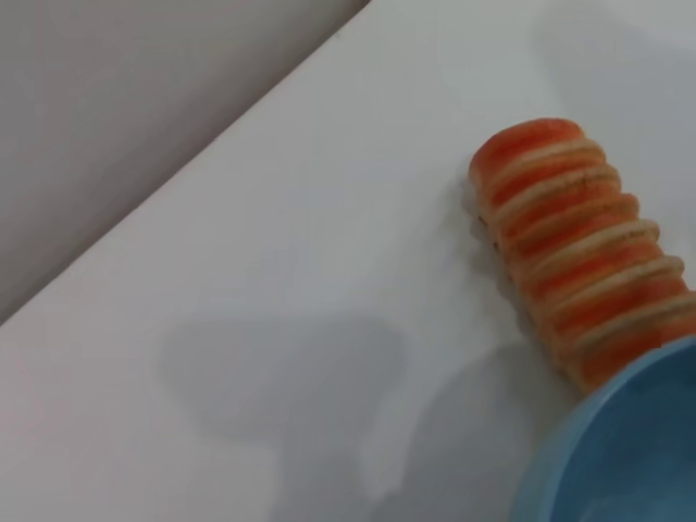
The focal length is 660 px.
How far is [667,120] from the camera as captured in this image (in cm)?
33.2

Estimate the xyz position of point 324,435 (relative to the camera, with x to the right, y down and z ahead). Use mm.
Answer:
(-7, 70, 272)

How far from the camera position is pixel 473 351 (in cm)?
28.4

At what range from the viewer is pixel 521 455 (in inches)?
10.38

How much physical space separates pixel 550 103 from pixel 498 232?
0.095 m

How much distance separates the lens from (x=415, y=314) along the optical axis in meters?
0.293

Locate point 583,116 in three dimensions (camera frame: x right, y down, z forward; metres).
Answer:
(0.122, -0.074, 0.336)

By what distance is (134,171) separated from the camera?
34.9 centimetres

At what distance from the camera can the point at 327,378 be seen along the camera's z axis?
28.2 cm

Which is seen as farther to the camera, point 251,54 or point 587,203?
point 251,54

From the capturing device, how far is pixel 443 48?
1.189ft

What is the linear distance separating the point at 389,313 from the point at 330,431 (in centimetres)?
5.8

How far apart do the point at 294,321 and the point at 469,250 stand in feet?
0.285

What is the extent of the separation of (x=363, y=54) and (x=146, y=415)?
219mm

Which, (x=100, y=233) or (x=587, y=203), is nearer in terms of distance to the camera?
(x=587, y=203)

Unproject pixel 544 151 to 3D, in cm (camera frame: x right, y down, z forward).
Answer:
(8.6, -4.7, 28.1)

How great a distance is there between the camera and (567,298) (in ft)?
0.846

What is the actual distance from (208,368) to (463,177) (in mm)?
151

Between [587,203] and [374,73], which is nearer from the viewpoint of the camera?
[587,203]

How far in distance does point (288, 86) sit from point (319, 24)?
0.063 metres

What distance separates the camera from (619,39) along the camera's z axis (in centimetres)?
35.7
